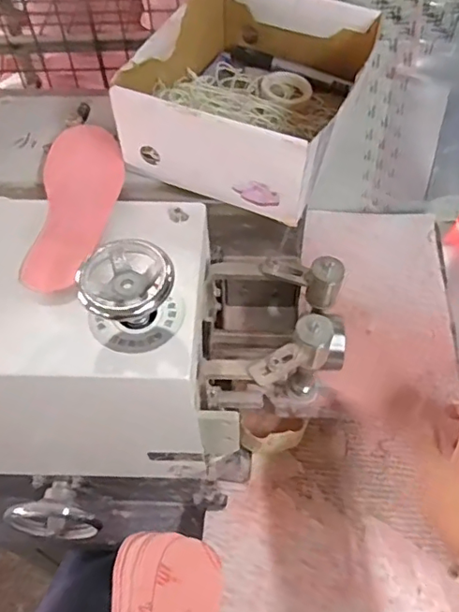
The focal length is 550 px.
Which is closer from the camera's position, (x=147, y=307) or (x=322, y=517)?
(x=147, y=307)

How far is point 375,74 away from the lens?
25.19 inches

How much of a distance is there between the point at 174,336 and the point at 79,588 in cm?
41.7

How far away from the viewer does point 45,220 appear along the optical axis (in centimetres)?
48.3

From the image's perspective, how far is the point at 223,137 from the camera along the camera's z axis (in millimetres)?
442

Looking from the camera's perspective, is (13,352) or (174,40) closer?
(13,352)

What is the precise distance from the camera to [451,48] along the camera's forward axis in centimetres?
61.6

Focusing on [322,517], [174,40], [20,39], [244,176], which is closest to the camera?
[244,176]

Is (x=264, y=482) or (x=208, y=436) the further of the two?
(x=264, y=482)

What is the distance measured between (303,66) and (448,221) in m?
0.386

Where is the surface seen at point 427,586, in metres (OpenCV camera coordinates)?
(0.195, 0.277, 0.545)

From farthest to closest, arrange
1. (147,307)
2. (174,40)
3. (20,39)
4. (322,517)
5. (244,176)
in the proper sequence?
(20,39), (322,517), (174,40), (244,176), (147,307)

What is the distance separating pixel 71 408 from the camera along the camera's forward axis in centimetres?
64.6

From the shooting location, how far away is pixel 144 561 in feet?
1.418

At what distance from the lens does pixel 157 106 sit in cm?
44.7

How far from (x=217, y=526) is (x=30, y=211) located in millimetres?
365

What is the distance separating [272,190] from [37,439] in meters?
0.393

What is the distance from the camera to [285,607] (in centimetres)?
53.8

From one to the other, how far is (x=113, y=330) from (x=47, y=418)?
11.08 inches

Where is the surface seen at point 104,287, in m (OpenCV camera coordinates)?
(-0.087, -0.013, 0.386)

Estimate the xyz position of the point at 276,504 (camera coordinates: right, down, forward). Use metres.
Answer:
(0.051, 0.214, 0.596)

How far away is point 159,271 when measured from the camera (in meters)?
0.385

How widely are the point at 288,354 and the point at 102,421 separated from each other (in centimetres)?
29.5
